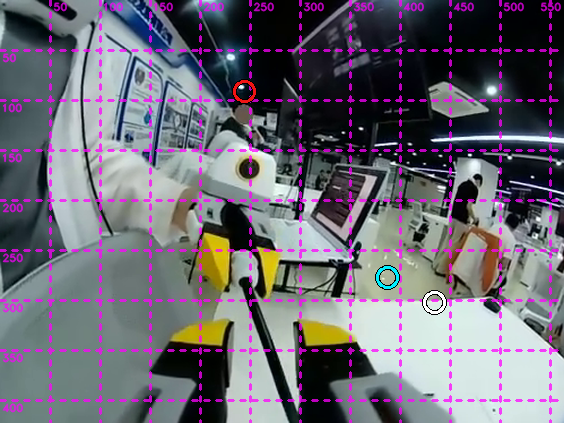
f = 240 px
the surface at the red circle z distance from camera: 4.4 metres
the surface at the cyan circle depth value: 2.6 metres
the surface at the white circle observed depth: 0.7 metres
